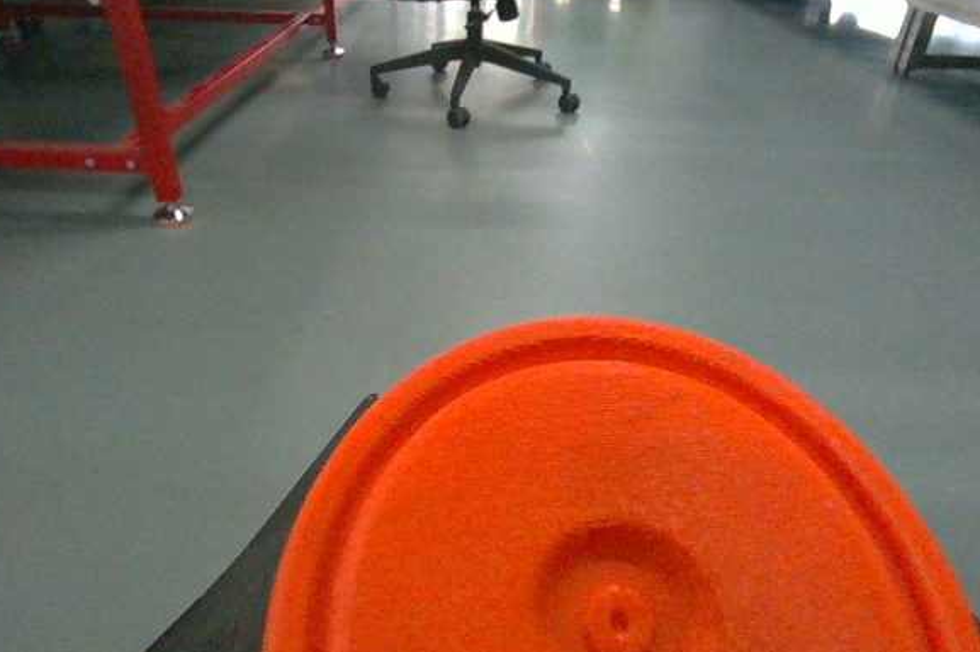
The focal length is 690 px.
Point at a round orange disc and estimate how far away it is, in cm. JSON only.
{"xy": [576, 489], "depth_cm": 7.9}
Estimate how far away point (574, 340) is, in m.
0.07
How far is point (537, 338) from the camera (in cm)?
7.6
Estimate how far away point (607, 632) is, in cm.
7.2
